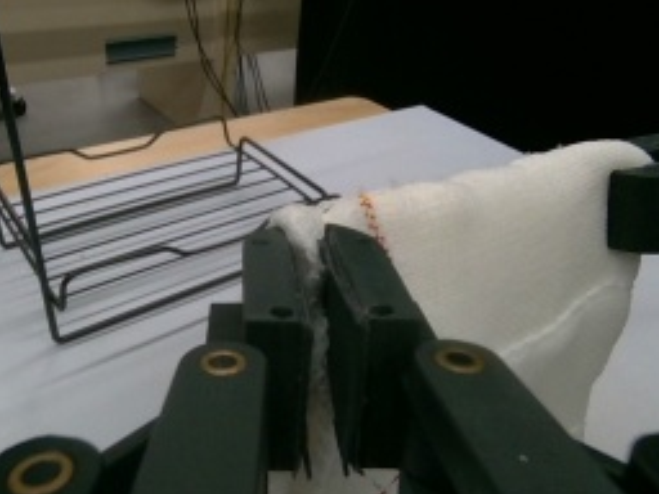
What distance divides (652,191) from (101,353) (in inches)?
10.35

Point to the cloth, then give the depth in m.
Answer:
(487, 253), 0.141 m

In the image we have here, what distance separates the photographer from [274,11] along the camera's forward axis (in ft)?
5.632

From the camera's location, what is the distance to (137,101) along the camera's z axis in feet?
6.927

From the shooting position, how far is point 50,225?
0.383 m

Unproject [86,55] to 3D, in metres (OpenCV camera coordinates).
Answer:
(-0.648, -0.513, 1.408)

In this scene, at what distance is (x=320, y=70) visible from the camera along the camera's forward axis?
162.9 cm

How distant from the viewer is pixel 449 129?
25.63 inches

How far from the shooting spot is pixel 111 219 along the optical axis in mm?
402

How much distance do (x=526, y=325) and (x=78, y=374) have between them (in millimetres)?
230

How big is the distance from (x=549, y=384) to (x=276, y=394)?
0.376 ft

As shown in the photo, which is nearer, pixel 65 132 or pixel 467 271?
pixel 467 271

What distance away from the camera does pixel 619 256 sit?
0.559 ft

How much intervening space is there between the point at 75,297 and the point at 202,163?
0.668 feet

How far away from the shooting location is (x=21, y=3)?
1.235 meters

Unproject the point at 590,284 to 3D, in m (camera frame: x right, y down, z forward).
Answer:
(0.072, 0.010, 0.168)

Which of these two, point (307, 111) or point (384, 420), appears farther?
point (307, 111)

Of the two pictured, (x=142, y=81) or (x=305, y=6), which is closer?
(x=305, y=6)
